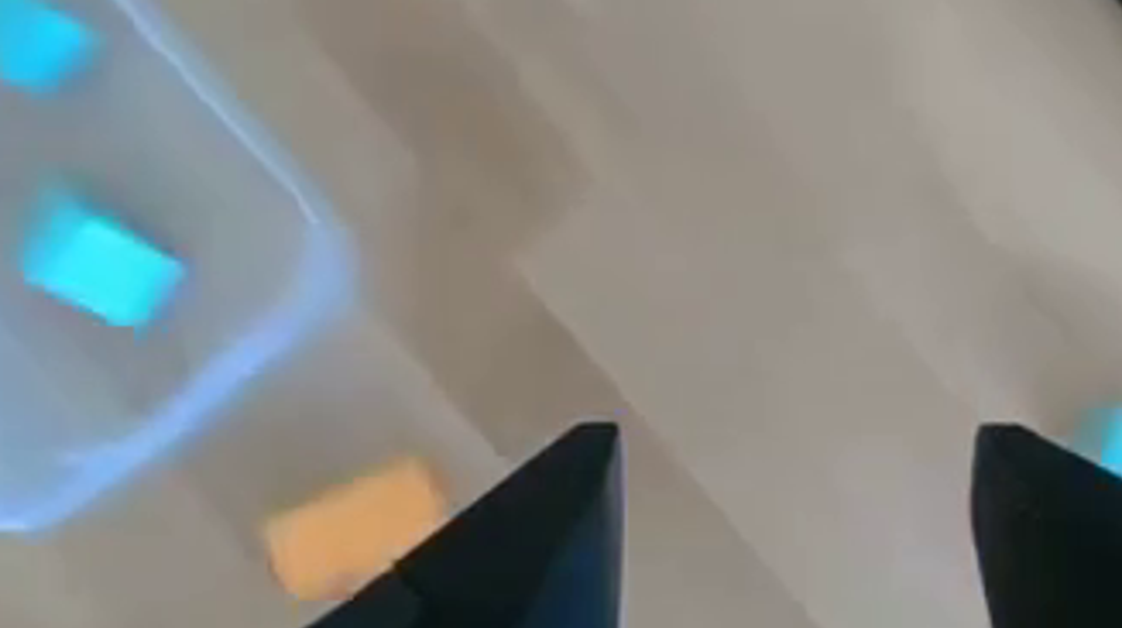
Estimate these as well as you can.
If the orange block at (334,540) stays put and the teal block at (90,265) is nudged so they separate, which way is the teal block at (90,265) nudged, left or right, as the camera sees it?
Left
Which side of the orange block at (334,540), right or left from the camera's view, can a gripper come in from sideways with no risk of bumping the teal block at (90,265)?
Right
